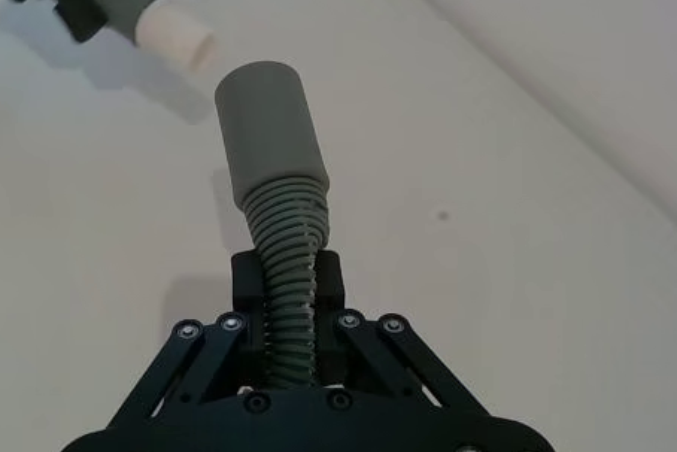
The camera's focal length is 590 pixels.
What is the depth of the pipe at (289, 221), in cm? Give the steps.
Physical span ≈ 2.3 cm
Edge pixels: (250, 229), (328, 215)
Span in pixels = √((328 - 250)² + (229 - 215)²) = 79 px
Depth = focal length × physical span / span in pixels = 590 × 2.3 / 79 = 17.2 cm
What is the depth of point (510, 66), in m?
0.515
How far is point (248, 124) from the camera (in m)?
0.182
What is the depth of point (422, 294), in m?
0.297
